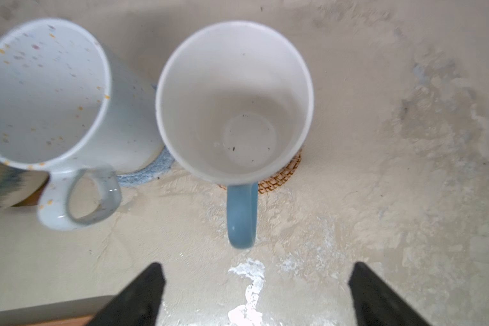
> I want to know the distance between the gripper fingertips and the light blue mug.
~121 mm
